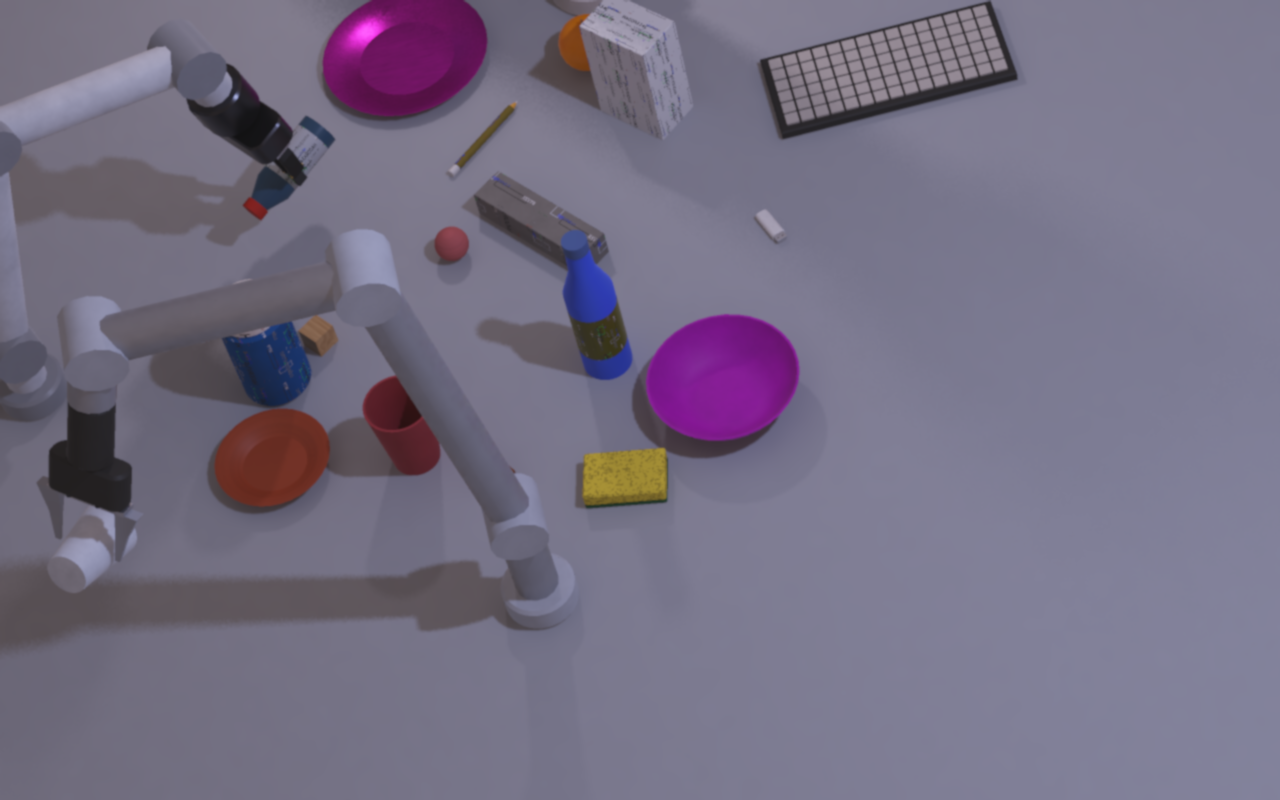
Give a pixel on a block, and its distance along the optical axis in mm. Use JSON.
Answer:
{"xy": [318, 335], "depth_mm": 3804}

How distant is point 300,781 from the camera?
3478 mm

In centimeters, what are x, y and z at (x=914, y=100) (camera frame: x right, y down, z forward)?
(34.0, -37.1, 389.3)

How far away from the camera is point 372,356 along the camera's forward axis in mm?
3811

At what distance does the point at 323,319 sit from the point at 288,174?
7.19 inches

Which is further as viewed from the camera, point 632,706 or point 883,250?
point 883,250

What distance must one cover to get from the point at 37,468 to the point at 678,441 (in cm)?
78.5

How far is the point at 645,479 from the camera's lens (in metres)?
3.610

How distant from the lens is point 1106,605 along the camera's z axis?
11.294 ft

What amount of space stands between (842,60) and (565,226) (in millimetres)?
422

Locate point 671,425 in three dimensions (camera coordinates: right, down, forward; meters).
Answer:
(0.036, 0.029, 3.623)

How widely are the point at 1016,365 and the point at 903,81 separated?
453 millimetres

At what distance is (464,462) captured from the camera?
129.78 inches

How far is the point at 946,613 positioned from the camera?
3469 mm

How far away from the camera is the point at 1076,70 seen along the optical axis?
3.894 m

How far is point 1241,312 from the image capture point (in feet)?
11.946

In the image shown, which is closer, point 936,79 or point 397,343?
point 397,343

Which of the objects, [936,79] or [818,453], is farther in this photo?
[936,79]

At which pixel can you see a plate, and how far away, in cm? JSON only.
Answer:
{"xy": [404, 54], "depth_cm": 408.8}
